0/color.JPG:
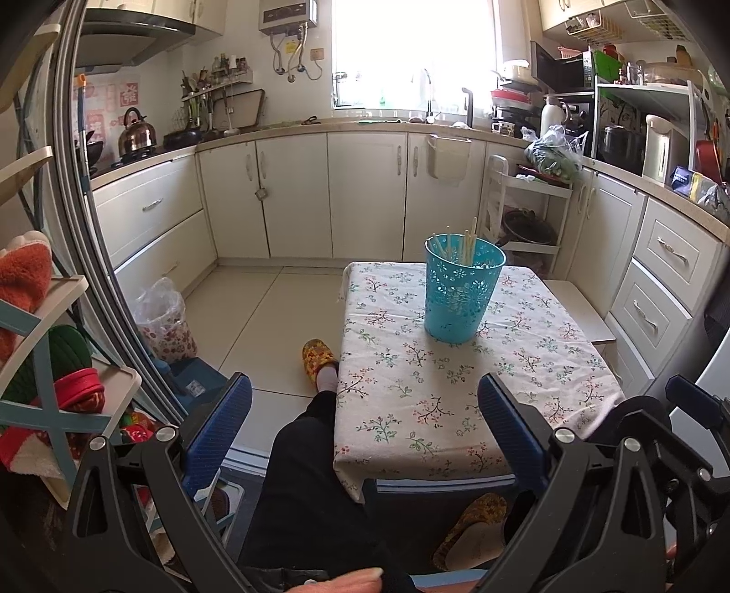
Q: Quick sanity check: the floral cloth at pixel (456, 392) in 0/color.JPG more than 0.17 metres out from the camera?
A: yes
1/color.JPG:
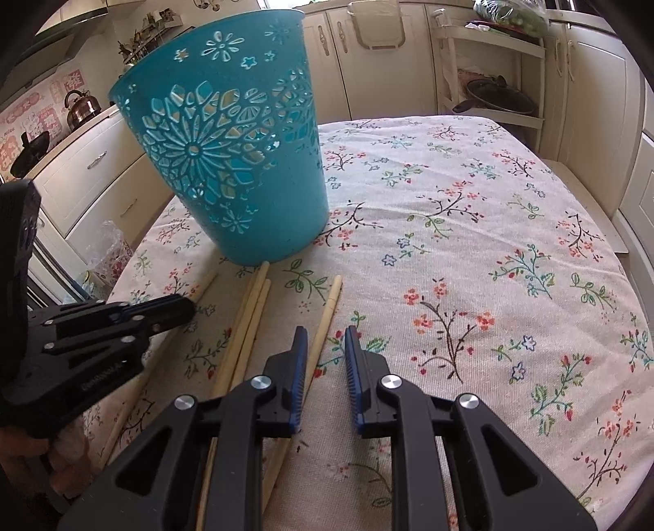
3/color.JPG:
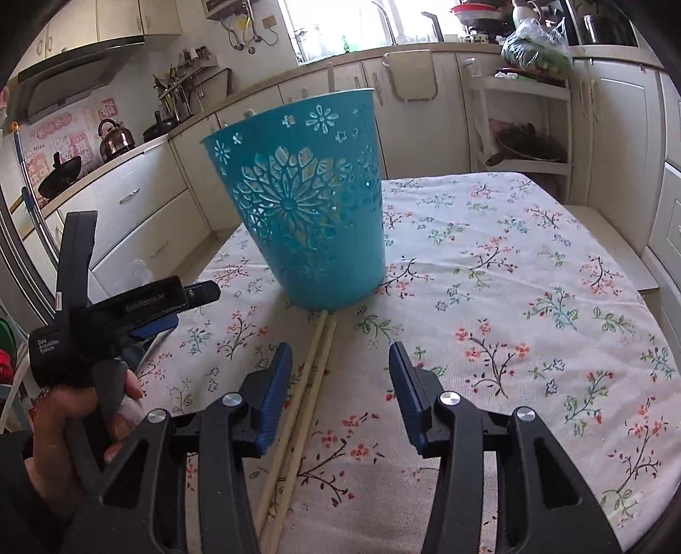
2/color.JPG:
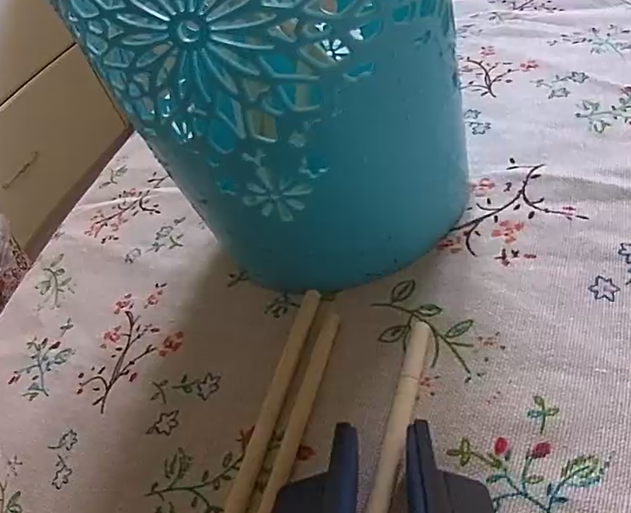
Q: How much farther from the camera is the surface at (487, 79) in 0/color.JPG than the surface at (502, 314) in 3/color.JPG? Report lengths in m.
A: 1.13
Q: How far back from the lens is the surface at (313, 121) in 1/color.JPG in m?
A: 0.14
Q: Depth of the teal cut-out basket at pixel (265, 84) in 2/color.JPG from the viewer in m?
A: 0.12
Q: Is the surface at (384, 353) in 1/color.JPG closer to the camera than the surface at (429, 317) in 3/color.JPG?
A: yes
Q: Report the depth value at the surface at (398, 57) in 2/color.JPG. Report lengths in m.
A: 0.13
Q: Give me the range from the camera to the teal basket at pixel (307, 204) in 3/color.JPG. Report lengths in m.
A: 0.15
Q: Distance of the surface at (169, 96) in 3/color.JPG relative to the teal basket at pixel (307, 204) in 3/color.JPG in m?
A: 2.07
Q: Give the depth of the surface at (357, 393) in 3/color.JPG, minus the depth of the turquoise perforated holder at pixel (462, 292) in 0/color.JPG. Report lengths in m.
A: -0.25
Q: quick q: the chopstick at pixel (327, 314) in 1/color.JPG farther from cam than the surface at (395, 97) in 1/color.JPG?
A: no
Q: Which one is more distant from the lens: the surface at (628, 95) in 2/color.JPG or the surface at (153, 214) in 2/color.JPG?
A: surface at (153, 214) in 2/color.JPG
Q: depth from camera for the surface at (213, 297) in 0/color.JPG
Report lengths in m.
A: 1.34
